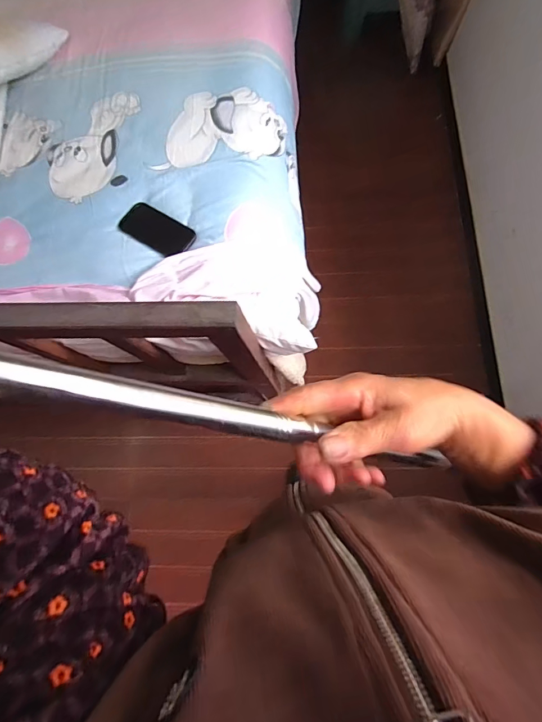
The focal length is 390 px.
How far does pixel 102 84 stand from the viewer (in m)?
0.975

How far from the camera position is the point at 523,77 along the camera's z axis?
0.970 meters

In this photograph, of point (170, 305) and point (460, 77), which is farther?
point (460, 77)

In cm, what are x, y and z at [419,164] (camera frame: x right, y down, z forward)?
(50.6, -67.0, 127.5)

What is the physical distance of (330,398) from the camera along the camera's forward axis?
0.893 feet

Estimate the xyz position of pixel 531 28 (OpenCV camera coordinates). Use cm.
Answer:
(66.0, -84.2, 92.1)

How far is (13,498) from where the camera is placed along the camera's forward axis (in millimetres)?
220

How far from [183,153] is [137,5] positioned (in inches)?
22.73

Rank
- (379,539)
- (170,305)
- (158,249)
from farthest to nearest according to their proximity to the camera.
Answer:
(158,249), (170,305), (379,539)

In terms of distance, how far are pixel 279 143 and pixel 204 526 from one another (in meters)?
1.323

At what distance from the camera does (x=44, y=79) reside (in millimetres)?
994

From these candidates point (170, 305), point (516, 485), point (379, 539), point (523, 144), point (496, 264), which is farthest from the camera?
point (496, 264)

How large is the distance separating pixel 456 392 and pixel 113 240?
787mm

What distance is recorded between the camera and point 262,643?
0.605ft

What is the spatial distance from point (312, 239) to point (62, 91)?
802 millimetres

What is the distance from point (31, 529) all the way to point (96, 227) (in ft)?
2.565

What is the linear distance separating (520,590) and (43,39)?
1417mm

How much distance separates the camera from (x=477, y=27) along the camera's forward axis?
3.859 ft

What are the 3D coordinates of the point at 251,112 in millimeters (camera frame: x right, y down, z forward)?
(-47, -596, 902)

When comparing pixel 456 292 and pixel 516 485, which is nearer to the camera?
pixel 516 485

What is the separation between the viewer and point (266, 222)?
84.8cm

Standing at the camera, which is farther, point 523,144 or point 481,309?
point 481,309

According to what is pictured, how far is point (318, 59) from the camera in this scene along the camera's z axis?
68.55 inches
